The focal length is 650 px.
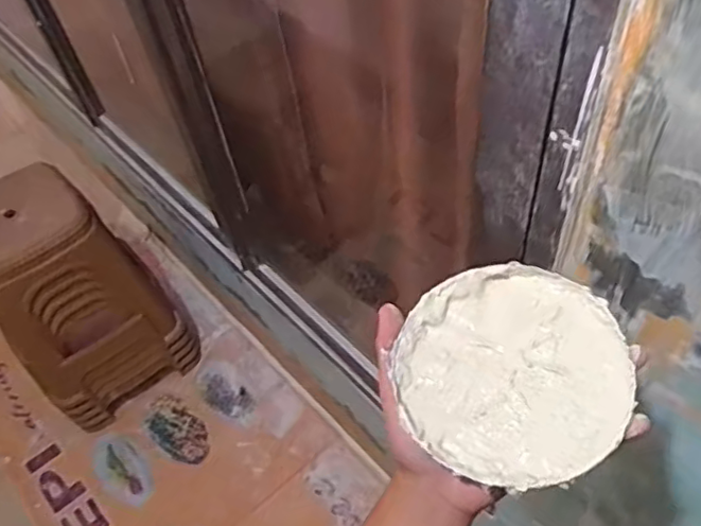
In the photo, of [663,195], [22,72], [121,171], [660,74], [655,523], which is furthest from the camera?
[22,72]

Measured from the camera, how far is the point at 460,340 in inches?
17.27

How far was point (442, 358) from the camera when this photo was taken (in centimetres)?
43.4

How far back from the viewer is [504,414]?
0.41 meters

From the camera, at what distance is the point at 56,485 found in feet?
5.12

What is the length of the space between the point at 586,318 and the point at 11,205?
1.27m

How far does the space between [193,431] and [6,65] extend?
1.64 m

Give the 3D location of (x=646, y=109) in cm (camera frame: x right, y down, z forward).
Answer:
(18.8, -9.7, 40.3)

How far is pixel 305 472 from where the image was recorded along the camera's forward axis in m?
1.58

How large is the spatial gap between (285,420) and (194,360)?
1.003 feet

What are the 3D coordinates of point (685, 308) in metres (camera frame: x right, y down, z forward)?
(0.253, 0.034, 0.474)

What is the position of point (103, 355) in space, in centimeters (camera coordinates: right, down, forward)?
(-57.5, 21.8, 154.1)

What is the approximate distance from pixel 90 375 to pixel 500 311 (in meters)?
1.33

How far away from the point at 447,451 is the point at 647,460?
1.156ft

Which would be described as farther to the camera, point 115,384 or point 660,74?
point 115,384

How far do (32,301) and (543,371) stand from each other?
4.050 ft

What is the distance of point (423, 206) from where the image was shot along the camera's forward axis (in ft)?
6.33

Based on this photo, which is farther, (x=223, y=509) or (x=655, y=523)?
(x=223, y=509)

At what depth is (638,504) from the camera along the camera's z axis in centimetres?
70.3

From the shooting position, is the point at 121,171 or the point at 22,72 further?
the point at 22,72

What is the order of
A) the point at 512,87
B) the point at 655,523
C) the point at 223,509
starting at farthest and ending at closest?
the point at 223,509 → the point at 655,523 → the point at 512,87

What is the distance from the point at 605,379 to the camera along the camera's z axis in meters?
0.40

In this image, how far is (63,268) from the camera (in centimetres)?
137.9
